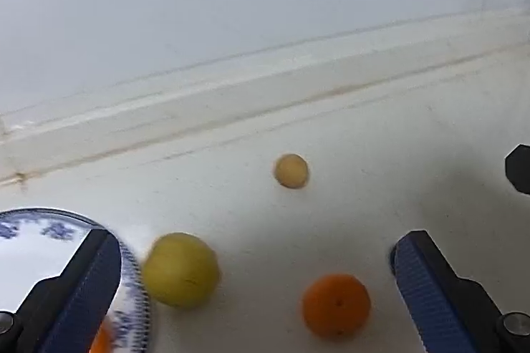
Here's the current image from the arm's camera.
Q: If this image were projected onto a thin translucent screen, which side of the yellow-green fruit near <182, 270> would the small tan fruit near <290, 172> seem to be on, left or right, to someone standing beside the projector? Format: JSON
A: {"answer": "right"}
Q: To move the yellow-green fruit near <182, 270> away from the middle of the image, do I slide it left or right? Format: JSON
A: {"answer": "left"}
